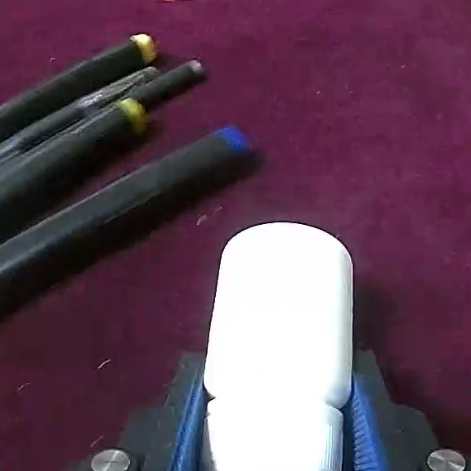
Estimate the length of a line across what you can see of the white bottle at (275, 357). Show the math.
True size: about 3.1 cm
Edges: (208, 351), (352, 364)
Apparent size = sqrt((352 - 208)^2 + (364 - 351)^2) = 145 px
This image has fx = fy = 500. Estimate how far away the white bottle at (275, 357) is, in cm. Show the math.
Depth = focal length * true size / apparent size = 500 * 3.1 / 145 = 10.7 cm
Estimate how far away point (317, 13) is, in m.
0.231
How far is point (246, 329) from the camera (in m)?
0.105
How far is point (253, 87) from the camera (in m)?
0.198
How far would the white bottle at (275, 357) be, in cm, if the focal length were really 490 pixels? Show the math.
Depth = focal length * true size / apparent size = 490 * 3.1 / 145 = 10.5 cm
